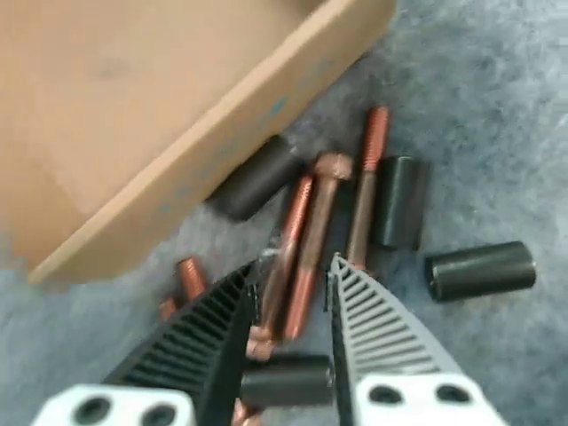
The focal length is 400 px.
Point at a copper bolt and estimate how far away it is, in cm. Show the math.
Pixel: (334, 168)
Endpoints: (303, 327), (336, 153)
Size in the image = sqrt((336 - 303)^2 + (327 - 153)^2) = 177 px
True size: about 7.3 cm
Distance from the camera = focal length * true size / size in the image = 400 * 7.3 / 177 = 16.5 cm
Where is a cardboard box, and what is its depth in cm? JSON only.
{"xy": [135, 102], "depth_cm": 18.8}
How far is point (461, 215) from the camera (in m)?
0.164
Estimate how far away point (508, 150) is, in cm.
16.3
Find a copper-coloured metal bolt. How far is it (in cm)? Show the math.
Pixel: (279, 277)
Endpoints: (264, 330), (306, 176)
Size in the image = sqrt((306 - 264)^2 + (330 - 176)^2) = 160 px
True size: about 6.5 cm
Distance from the camera = focal length * true size / size in the image = 400 * 6.5 / 160 = 16.2 cm
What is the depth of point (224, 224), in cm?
17.9
